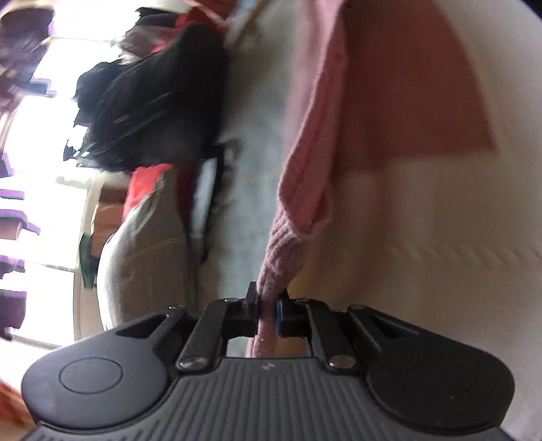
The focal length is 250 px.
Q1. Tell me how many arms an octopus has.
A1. An octopus has eight arms.

Q2. which of the spot at (257, 142) and point (106, 73) does the camera see from farther away
Tell me briefly.
A2. I'd go with point (106, 73).

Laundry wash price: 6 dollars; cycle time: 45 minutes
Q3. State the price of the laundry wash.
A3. The laundry wash costs 6 dollars.

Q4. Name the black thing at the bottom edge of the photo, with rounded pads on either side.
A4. a robot gripper

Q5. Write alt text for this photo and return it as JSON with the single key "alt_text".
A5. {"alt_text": "Tilted close-up of a black gripper near a fold of pink fabric on a pale surface, with dark, grey and red items to the left."}

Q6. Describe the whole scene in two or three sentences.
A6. A black gripper reaches in from the bottom of a tilted view, close to a long fold of pink fabric. The fabric lies across a pale surface with a reddish-brown patch on it. On the left are a dark bulky item, a grey one and some red material, with a blurry background behind them.

